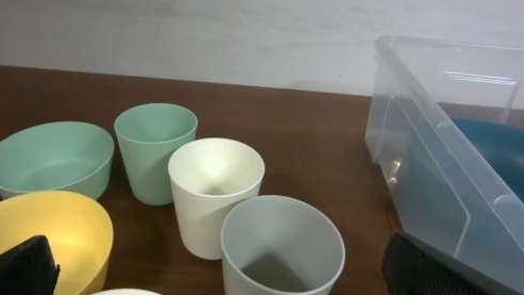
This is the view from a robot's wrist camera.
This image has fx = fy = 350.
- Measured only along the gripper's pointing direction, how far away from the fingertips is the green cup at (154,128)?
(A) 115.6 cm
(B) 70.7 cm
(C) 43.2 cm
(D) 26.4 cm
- (D) 26.4 cm
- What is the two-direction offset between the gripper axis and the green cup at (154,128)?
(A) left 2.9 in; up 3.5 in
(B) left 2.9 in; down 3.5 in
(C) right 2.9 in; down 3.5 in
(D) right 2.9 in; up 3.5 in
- (B) left 2.9 in; down 3.5 in
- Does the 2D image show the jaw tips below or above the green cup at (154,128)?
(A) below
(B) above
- (A) below
